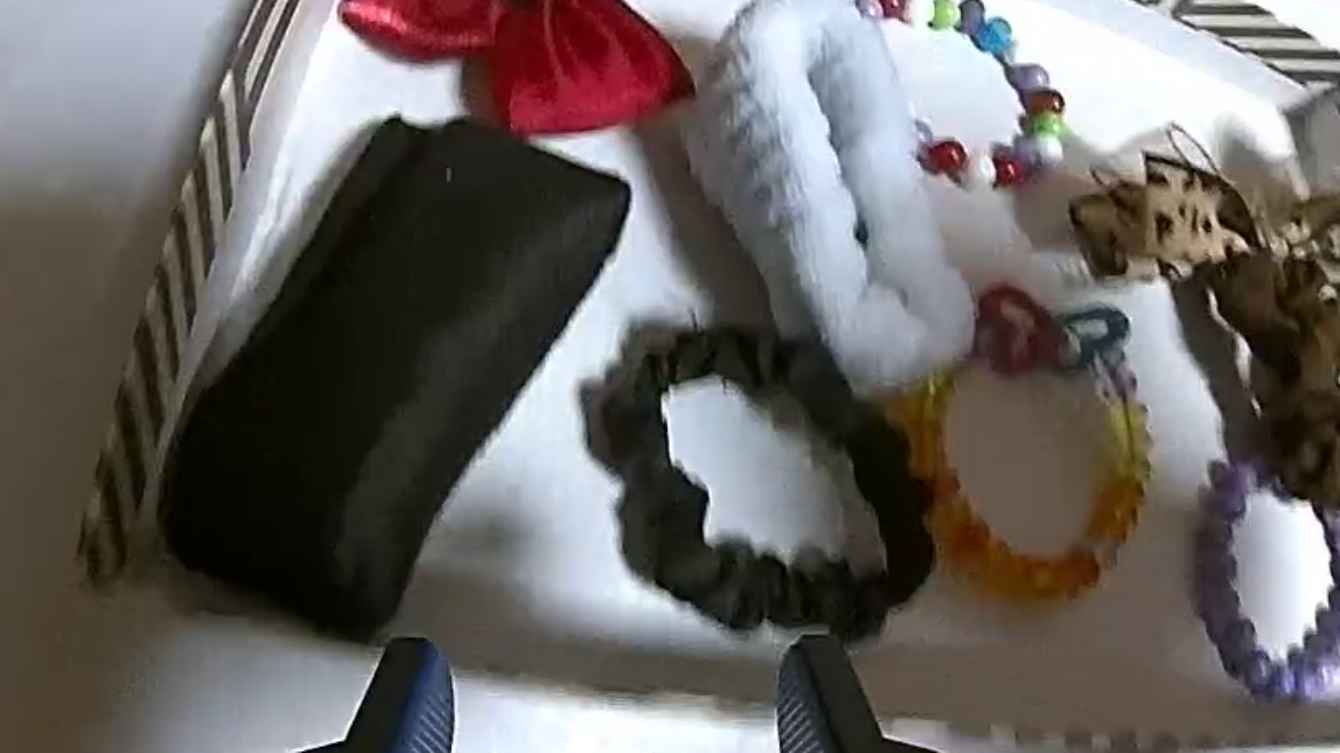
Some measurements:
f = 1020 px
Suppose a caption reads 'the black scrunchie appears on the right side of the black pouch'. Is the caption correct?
yes
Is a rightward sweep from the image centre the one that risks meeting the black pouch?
no
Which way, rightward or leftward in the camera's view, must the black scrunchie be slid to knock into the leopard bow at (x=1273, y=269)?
rightward
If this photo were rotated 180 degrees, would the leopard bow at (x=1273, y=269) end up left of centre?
yes
